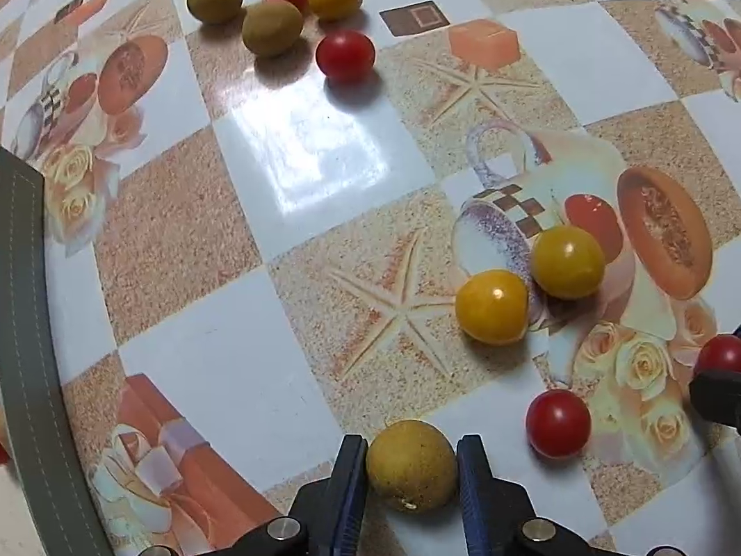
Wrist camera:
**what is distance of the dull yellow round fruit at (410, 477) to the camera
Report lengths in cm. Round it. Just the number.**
11

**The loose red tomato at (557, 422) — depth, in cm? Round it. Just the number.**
12

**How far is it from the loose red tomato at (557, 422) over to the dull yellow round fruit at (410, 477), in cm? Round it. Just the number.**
4

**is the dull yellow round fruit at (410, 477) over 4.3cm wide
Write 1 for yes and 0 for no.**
0

